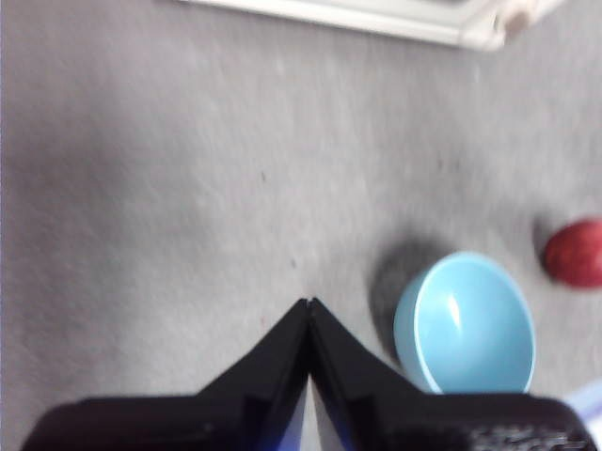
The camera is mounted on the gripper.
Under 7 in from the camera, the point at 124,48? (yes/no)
No.
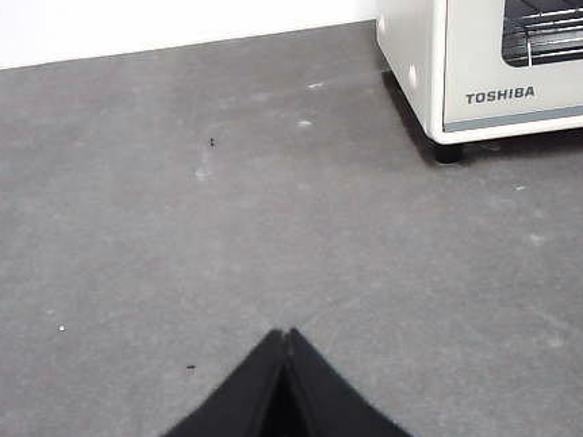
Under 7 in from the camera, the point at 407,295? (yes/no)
No.
